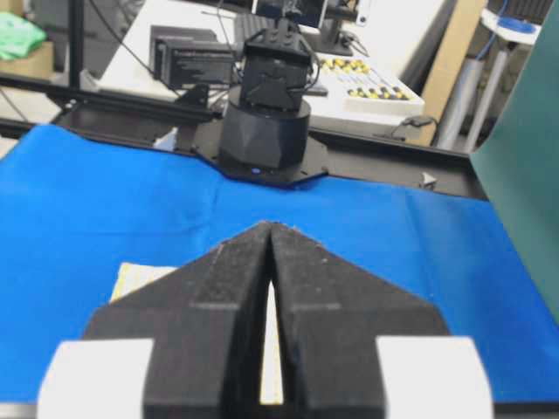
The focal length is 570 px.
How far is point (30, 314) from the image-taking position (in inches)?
20.22

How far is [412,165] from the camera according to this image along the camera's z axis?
0.926 meters

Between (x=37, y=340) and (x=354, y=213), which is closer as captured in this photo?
(x=37, y=340)

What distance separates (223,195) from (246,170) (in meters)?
0.050

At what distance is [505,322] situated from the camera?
58.8 cm

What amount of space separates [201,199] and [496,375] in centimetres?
39.3

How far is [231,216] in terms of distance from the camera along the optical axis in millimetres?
691

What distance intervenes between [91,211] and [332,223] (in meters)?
0.288

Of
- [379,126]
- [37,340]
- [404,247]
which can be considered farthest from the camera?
[379,126]

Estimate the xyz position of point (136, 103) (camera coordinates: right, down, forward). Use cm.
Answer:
(-22.9, -18.8, 93.4)

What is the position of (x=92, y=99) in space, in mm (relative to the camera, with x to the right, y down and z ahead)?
(-305, -197, 940)

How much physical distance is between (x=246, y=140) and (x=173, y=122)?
23.5cm

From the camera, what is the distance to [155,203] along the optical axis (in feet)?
2.267

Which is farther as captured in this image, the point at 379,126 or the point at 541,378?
the point at 379,126

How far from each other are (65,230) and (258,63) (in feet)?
0.972

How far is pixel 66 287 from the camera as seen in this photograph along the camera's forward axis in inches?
21.63

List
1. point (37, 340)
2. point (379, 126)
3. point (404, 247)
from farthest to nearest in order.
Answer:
point (379, 126), point (404, 247), point (37, 340)

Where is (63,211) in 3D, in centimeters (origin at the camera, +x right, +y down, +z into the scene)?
(-24.4, -0.7, 65.0)

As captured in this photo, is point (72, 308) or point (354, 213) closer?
point (72, 308)

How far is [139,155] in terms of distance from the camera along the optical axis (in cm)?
78.4

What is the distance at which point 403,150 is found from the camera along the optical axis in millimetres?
943

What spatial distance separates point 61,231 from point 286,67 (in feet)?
1.053

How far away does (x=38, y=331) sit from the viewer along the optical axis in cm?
49.9
